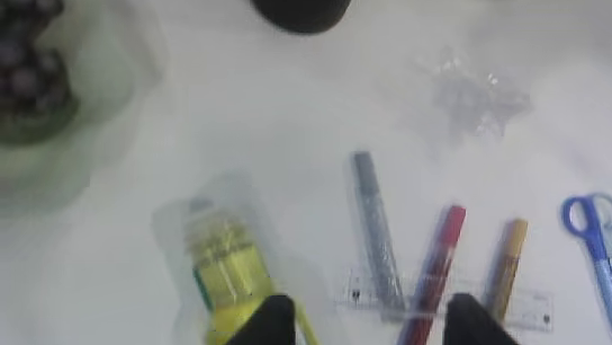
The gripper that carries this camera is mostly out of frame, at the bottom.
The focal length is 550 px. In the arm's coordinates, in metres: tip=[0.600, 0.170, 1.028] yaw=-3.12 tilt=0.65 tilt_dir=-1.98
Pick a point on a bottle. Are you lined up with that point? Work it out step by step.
Bottle: at (231, 274)
Spot straight below the gripper: (246, 315)
Gap right in the image ≈ -0.014 m
Gap up in the image ≈ 0.023 m
Image right, in the arm's axes = (cos(yaw), sin(yaw)) = (cos(-3.12), sin(-3.12)) = (-1.000, -0.022)
Image up, in the arm's axes = (-sin(yaw), cos(yaw)) = (0.022, -1.000)
Move = gap right × image right + gap up × image up = -0.014 × (-1.000, -0.022) + 0.023 × (0.022, -1.000) = (0.015, -0.023) m
New position = tip + move = (0.600, 0.170) + (0.015, -0.023) = (0.615, 0.147) m
Distance to move = √(0.015² + (-0.023)²) = 0.027 m
Lined up (within 0.02 m)? 0.027 ≥ 0.02, so no
